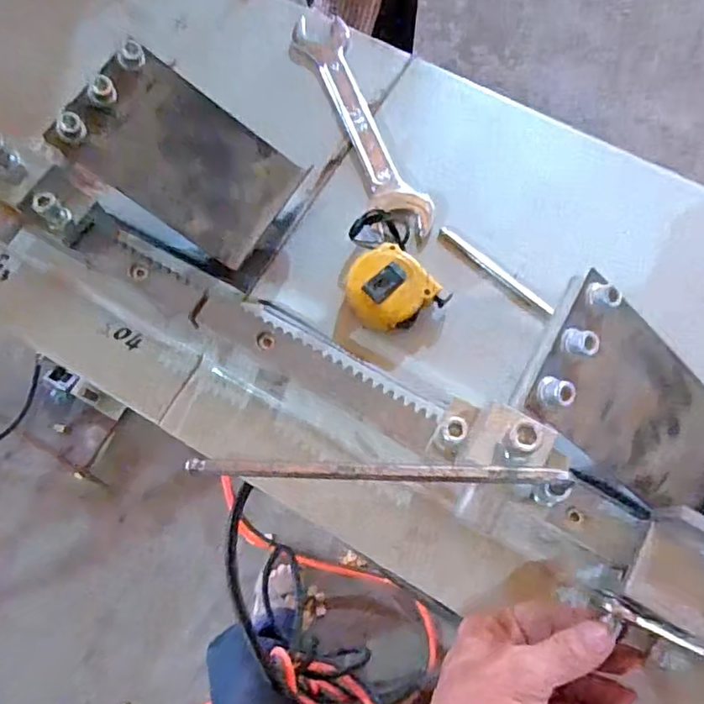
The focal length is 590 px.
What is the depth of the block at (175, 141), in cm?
43.4
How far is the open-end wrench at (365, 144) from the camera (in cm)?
51.7
